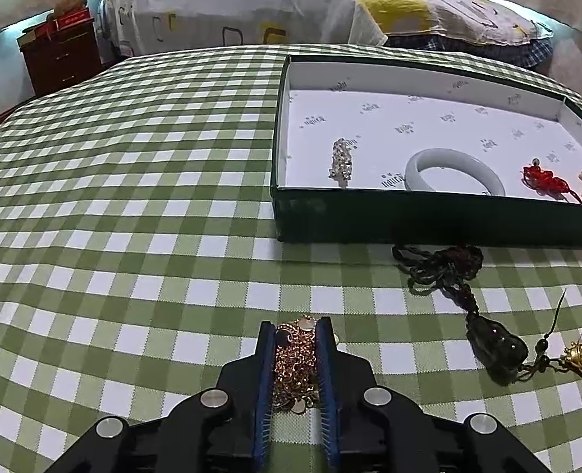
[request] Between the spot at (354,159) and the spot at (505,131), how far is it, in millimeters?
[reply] 176
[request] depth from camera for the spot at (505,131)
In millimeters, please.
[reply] 273
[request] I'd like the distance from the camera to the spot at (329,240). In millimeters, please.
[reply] 175
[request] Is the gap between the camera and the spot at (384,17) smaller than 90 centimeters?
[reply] Yes
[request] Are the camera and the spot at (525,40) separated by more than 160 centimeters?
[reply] No
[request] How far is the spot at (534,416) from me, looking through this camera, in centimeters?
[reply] 10.5
